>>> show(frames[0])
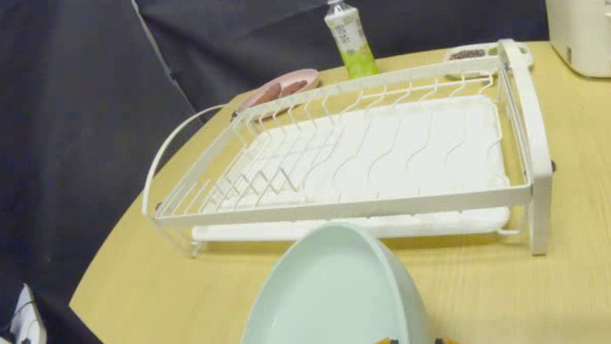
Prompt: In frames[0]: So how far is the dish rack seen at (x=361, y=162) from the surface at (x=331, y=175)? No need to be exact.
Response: Approximately 4 cm.

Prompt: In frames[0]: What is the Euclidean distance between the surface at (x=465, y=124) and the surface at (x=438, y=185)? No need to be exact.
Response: Approximately 13 cm.

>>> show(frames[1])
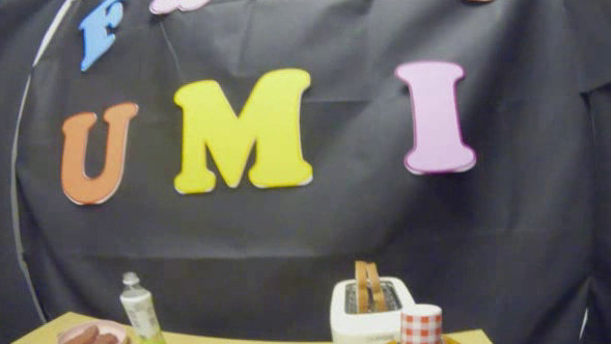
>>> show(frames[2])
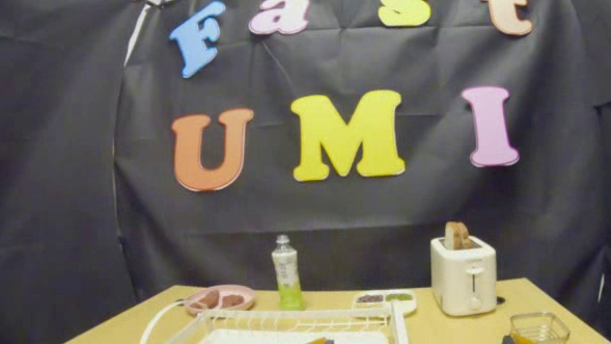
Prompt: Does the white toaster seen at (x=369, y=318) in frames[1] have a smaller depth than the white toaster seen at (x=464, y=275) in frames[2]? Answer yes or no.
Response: Yes.

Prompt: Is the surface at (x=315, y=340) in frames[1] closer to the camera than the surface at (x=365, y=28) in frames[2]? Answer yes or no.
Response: Yes.

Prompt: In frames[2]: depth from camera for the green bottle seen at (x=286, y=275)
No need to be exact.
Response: Approximately 79 cm.

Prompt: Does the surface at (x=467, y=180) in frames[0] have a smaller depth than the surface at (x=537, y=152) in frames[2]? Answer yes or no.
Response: Yes.

